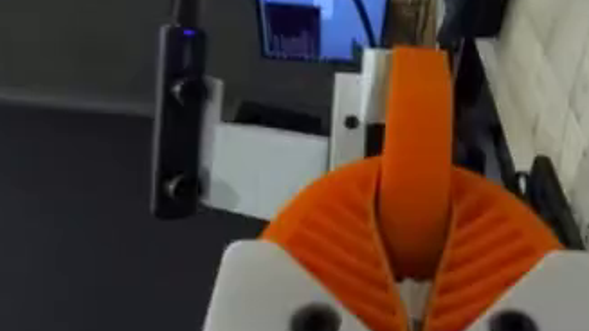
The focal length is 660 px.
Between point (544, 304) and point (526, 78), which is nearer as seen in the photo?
point (544, 304)

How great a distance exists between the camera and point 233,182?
1.421 ft

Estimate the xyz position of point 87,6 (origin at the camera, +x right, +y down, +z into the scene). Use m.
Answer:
(-1.108, -0.871, 3.752)

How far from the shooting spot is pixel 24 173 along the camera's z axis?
11.328ft

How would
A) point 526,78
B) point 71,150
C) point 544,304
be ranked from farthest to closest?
point 71,150 > point 526,78 > point 544,304

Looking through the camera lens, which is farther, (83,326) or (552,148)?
(83,326)

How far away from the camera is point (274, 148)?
1.372 ft

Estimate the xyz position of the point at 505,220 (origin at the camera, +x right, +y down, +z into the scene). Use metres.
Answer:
(0.046, 0.012, 0.140)

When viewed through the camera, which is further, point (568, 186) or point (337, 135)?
point (568, 186)

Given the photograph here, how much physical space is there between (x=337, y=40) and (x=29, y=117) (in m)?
2.386

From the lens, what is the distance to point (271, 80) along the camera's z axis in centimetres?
392.5

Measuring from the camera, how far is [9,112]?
3.858 m

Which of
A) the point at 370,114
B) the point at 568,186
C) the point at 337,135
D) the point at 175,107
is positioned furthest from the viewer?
the point at 568,186

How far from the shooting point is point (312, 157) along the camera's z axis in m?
0.404

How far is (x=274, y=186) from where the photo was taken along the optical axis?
418 millimetres

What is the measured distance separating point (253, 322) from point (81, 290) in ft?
9.481

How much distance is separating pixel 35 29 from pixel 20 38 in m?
0.096

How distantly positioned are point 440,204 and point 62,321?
2775 mm

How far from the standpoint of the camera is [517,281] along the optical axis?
12.4 centimetres

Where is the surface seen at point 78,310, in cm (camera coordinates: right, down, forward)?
(-82.9, 56.4, 275.1)

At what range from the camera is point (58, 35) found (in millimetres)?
3828

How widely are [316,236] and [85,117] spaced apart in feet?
12.943

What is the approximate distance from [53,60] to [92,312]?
5.645ft
